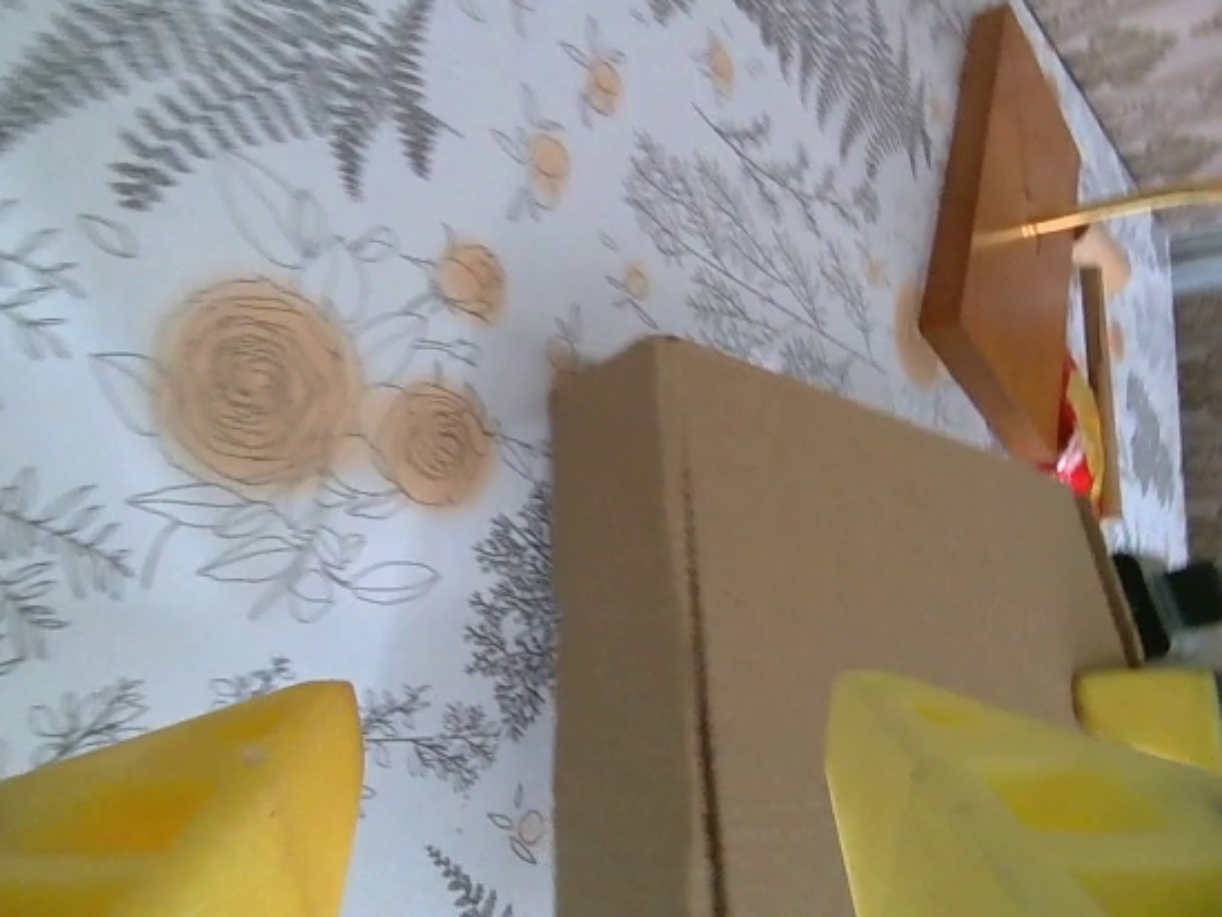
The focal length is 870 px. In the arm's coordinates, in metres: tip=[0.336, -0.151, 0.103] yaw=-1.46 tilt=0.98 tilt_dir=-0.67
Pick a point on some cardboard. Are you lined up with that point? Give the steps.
Cardboard: pixel (762, 535)
Spot straight below the gripper: (236, 662)
Offset right in the image ≈ 0.089 m
Offset up in the image ≈ 0.021 m
Image right, in the arm's axes = (cos(yaw), sin(yaw)) = (cos(-1.46), sin(-1.46)) = (0.111, -0.994)
Image up, in the arm's axes = (-sin(yaw), cos(yaw)) = (0.994, 0.111)
Move = offset right · image right + offset up · image up = 0.089 · (0.111, -0.994) + 0.021 · (0.994, 0.111) = (0.031, -0.086) m
Goal = tip + move = (0.336, -0.151) + (0.031, -0.086) = (0.367, -0.237) m
Distance to move = √(0.031² + (-0.086)²) = 0.091 m
Lined up (within 0.02 m)? 0.091 ≥ 0.02, so no
